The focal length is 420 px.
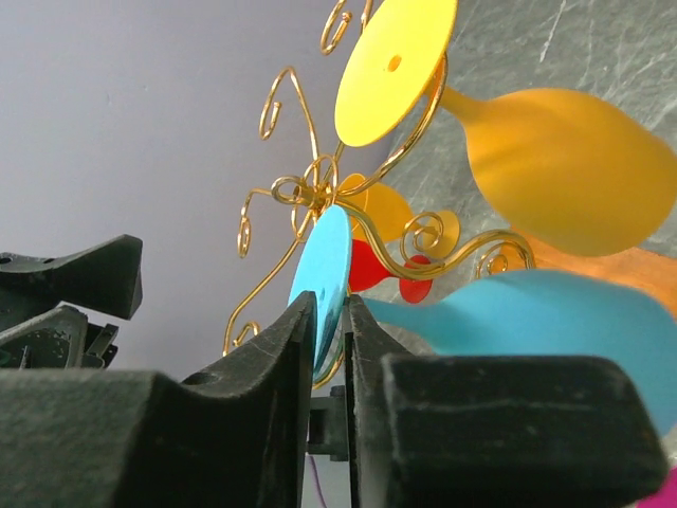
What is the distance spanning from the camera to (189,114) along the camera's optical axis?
0.634 metres

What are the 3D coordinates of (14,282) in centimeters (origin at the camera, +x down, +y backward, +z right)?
(2.1, -27.8, -22.5)

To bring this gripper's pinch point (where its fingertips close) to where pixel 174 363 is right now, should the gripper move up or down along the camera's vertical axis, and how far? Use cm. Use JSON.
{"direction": "down", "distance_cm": 17.8}

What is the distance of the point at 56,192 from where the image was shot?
0.583 metres

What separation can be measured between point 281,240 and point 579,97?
598 mm

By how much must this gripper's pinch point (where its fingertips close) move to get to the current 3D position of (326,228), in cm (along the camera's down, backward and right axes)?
(-2.6, -2.4, -0.5)

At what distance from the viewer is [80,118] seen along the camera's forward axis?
575 millimetres

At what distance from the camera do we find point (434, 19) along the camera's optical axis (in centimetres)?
14.7

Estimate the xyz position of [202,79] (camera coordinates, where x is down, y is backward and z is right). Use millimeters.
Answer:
(-261, -630, -219)

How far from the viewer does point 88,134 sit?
0.583 m

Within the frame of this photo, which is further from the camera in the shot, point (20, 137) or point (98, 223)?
point (98, 223)

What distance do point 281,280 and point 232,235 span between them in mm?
127

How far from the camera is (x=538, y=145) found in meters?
0.192

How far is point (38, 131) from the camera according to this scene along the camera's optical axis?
21.95 inches

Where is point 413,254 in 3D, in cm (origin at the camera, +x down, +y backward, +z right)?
(0.6, -65.6, 10.5)

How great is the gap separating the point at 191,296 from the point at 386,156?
0.437m

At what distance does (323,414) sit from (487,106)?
16.35 inches

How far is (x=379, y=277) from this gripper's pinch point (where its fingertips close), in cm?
42.6

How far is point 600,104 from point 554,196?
50 mm

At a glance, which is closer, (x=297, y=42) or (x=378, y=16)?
(x=378, y=16)

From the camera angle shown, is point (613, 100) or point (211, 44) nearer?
point (613, 100)

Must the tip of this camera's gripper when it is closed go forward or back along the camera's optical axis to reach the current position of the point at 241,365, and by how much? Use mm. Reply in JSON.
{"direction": "back", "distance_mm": 68}

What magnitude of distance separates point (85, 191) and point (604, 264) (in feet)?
2.182

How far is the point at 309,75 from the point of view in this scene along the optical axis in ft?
2.298

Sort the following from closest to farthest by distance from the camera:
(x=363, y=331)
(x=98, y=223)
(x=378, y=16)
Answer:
(x=363, y=331) → (x=378, y=16) → (x=98, y=223)

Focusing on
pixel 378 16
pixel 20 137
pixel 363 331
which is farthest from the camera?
pixel 20 137

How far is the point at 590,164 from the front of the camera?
19.6 cm
